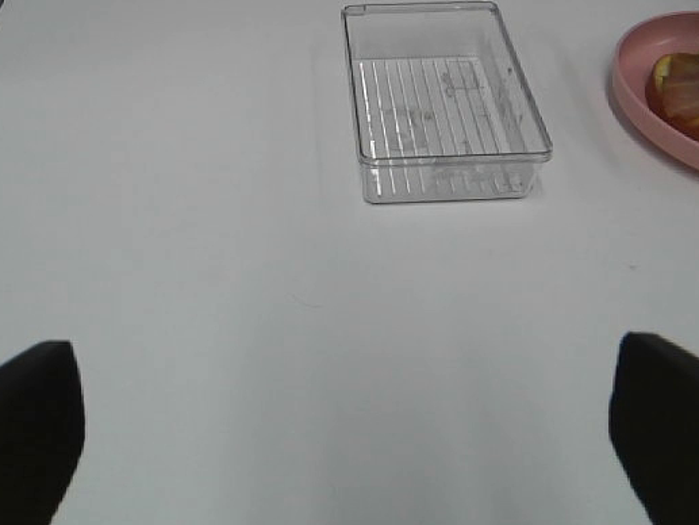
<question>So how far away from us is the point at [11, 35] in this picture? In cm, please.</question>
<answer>Maybe 58.9cm.</answer>
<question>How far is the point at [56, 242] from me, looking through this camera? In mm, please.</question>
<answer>Depth: 450mm.</answer>
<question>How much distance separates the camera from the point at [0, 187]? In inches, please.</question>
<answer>The point at [0, 187] sits about 18.8in away.</answer>
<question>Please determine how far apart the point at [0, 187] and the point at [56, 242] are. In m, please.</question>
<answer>~0.073m</answer>
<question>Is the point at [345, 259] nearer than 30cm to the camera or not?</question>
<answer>no</answer>
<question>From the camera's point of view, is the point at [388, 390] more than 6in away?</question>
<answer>yes</answer>
